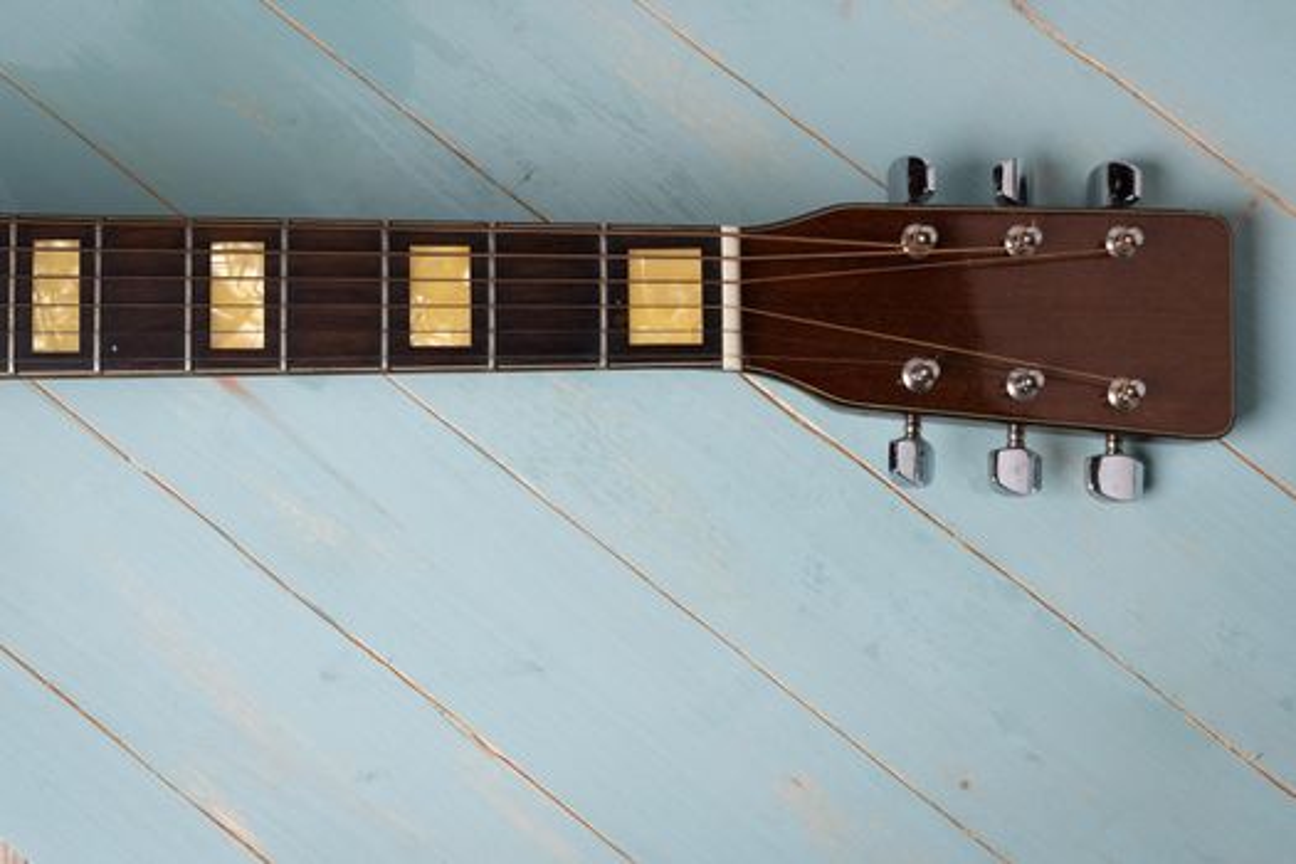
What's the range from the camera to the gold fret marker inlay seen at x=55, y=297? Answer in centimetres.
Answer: 68.1 centimeters
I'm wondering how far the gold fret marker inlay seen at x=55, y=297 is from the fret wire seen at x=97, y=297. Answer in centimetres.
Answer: 1.3 centimeters
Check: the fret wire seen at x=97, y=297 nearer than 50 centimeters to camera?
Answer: no
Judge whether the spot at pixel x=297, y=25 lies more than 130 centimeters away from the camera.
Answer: no
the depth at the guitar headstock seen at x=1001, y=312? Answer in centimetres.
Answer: 68.9 centimeters
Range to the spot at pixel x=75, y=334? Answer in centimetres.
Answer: 68.0 centimeters
